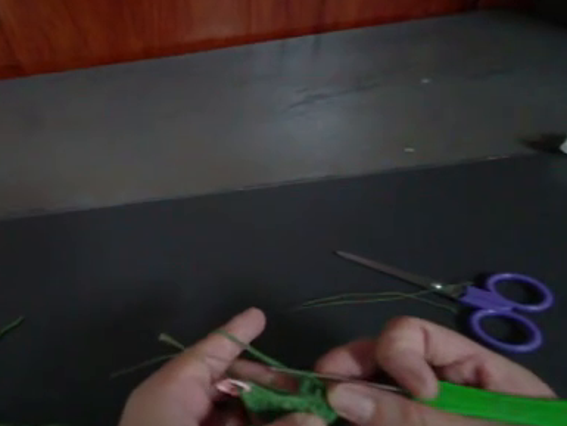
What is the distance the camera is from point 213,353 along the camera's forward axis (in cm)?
22.4

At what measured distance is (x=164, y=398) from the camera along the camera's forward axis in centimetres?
19.6

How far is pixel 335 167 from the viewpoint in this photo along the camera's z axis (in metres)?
0.48

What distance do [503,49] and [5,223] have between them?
0.66m

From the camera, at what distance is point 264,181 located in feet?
1.50

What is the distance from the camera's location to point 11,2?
539 mm

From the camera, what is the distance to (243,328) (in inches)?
9.85

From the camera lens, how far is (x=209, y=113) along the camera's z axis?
53.3 cm

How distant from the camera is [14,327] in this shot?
305 mm

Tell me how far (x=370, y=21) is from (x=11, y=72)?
59.0 centimetres

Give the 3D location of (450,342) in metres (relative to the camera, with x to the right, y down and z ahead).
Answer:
(0.063, 0.068, 0.244)

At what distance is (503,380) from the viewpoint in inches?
9.44

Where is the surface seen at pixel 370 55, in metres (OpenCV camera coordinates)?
(0.115, -0.287, 0.684)

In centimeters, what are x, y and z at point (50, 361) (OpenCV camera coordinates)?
(-14.9, 13.1, 29.8)
